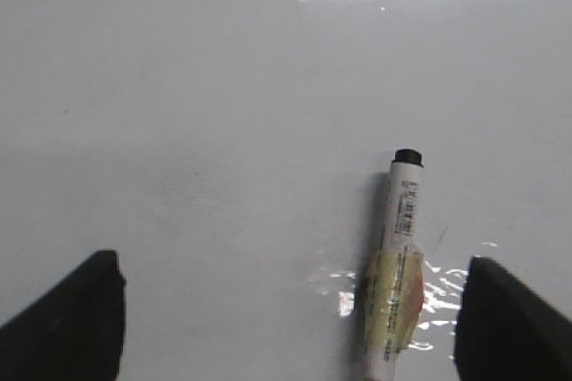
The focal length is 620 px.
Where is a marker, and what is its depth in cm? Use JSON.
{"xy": [395, 290], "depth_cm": 28.2}
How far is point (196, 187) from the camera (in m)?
0.31
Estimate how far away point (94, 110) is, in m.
0.31
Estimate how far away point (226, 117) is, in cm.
31.7
